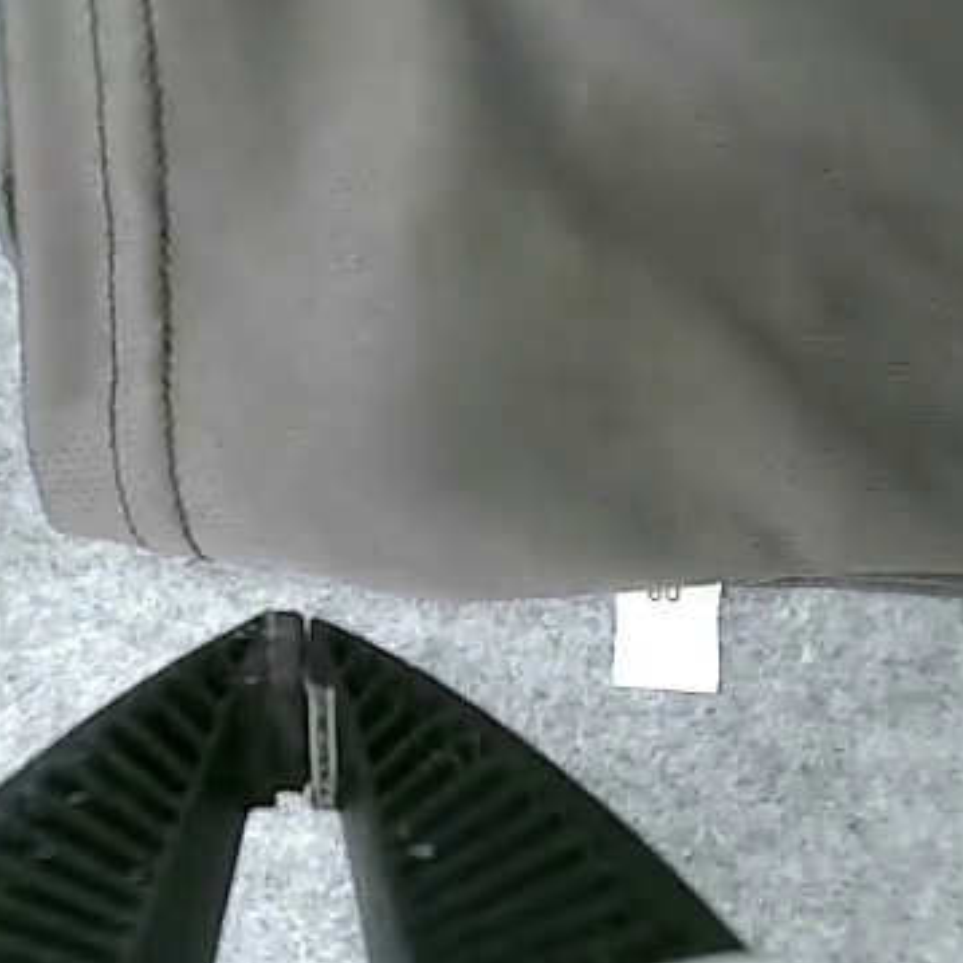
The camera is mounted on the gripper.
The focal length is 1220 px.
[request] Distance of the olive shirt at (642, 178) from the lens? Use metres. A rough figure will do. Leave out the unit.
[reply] 0.16
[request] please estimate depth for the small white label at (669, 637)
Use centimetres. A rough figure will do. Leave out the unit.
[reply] 18
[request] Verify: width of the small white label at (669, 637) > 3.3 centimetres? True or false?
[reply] false
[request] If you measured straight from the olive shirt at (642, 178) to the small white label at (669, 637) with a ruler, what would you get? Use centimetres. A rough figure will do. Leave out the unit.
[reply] 7
